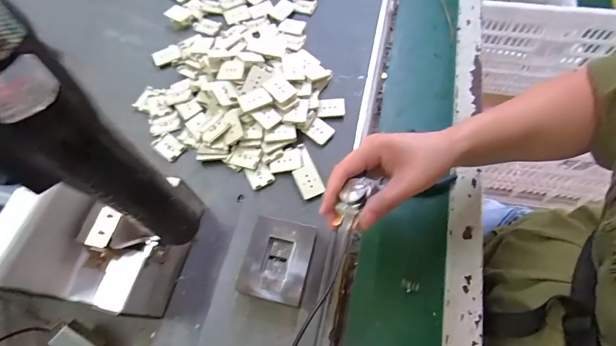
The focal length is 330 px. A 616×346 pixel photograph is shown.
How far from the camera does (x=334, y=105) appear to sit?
43.8 cm

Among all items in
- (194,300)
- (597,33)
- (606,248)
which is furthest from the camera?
(597,33)

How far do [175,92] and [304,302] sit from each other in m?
0.320

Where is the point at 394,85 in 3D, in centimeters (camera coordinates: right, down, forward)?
(13.1, -13.3, 51.0)

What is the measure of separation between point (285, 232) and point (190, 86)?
0.816ft

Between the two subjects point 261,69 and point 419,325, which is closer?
point 419,325

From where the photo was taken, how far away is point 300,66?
45.8 centimetres

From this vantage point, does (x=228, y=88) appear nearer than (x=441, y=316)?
No

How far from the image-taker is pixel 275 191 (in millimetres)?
396

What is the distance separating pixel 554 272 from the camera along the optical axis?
340mm

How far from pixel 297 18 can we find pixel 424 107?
234mm

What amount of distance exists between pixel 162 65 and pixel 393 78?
34.4cm

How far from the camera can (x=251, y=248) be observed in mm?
343

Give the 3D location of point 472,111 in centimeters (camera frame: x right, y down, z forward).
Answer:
(23.4, -8.7, 47.6)

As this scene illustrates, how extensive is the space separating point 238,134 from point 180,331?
222mm

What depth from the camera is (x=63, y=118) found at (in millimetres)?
134

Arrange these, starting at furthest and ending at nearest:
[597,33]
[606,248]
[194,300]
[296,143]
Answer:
[597,33] > [296,143] > [194,300] > [606,248]

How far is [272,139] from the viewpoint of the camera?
1.340ft

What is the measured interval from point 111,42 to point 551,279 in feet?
2.122

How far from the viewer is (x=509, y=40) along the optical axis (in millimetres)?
848

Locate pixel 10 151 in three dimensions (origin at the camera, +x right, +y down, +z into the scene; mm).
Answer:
(-113, -8, 127)

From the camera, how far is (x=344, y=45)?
0.499m

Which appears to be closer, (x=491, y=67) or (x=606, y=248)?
(x=606, y=248)
